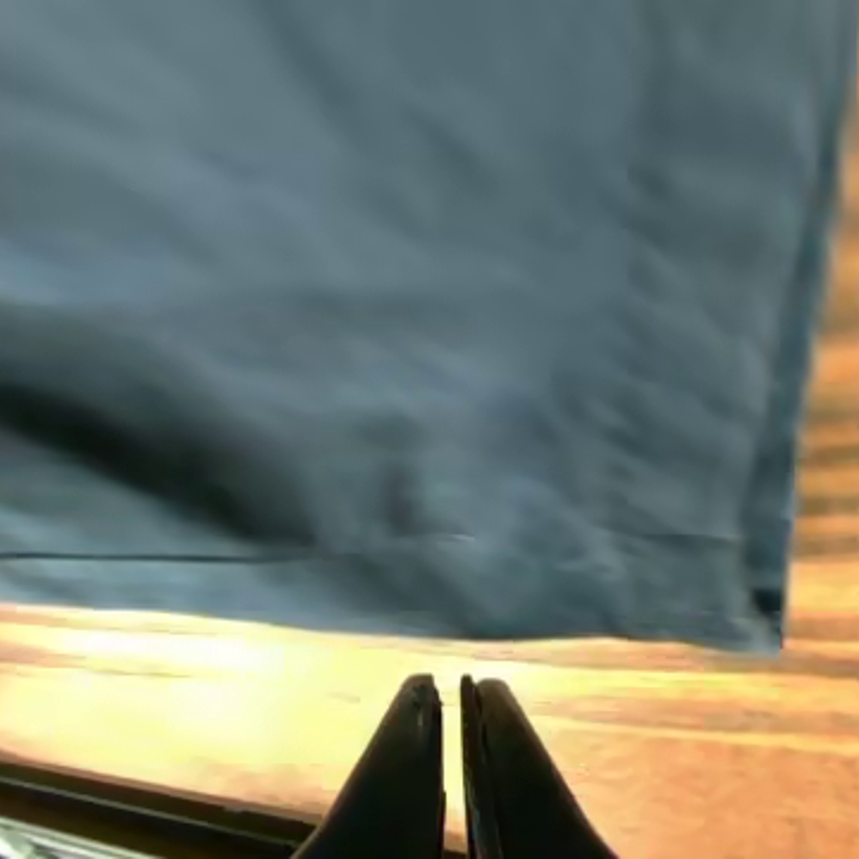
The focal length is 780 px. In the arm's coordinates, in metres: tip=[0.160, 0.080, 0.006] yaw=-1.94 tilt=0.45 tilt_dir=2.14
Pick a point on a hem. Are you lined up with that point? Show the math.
Hem: pixel (523, 592)
Going straight down, the gripper lands at: (507, 575)
Gap right in the image: about 0.002 m
Gap up in the image: about -0.003 m
Image right, in the arm's axes = (cos(yaw), sin(yaw)) = (cos(-1.94), sin(-1.94)) = (-0.361, -0.933)
Image up, in the arm's axes = (-sin(yaw), cos(yaw)) = (0.933, -0.361)
Move = gap right * image right + gap up * image up = 0.002 * (-0.361, -0.933) + (-0.003) * (0.933, -0.361) = (-0.004, -0.001) m
Target = tip + move = (0.160, 0.080) + (-0.004, -0.001) = (0.156, 0.079) m
Distance to move = sqrt((-0.004)^2 + (-0.001)^2) = 0.004 m
Lined up (within 0.02 m)? 0.004 < 0.02, so yes
